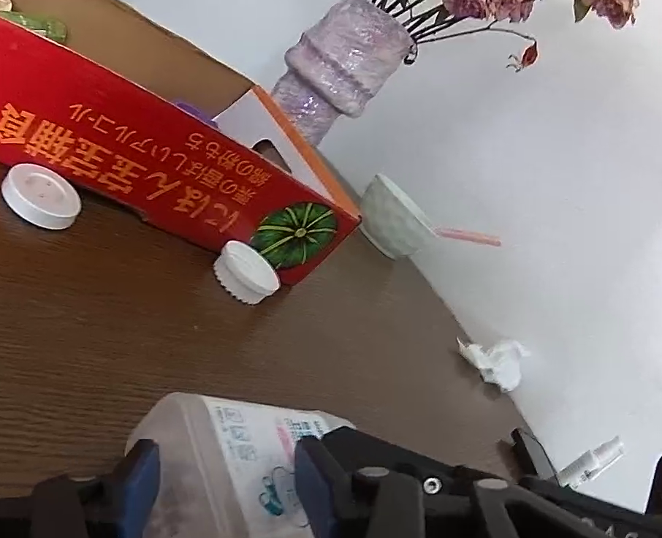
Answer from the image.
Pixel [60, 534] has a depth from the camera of 0.07 metres.
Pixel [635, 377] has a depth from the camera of 0.62 metres.
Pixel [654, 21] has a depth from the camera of 0.68 metres.
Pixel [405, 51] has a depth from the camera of 0.72 metres.
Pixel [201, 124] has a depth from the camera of 0.27 metres.
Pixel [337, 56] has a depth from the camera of 0.70 metres.
